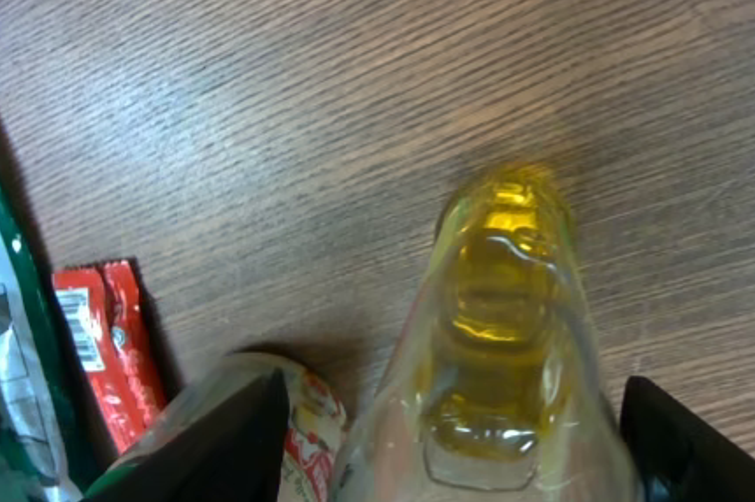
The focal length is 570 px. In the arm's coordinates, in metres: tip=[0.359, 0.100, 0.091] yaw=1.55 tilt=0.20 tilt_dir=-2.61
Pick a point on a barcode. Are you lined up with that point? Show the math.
Barcode: pixel (69, 295)
Spot straight below the gripper: (485, 221)
Gap right in the picture ~ -0.156 m
Gap up in the picture ~ -0.035 m
Picture right, in the arm's axes = (cos(yaw), sin(yaw)) = (cos(1.55), sin(1.55)) = (0.021, 1.000)
Picture up, in the arm's axes = (-sin(yaw), cos(yaw)) = (-1.000, 0.021)
Move = gap right * picture right + gap up * picture up = -0.156 * (0.021, 1.000) + (-0.035) * (-1.000, 0.021) = (0.032, -0.157) m
Goal = tip + move = (0.359, 0.100) + (0.032, -0.157) = (0.391, -0.057) m
Length of the move = sqrt(0.032**2 + (-0.157)**2) = 0.160 m
Lined up (within 0.02 m)? 0.160 >= 0.02, so no
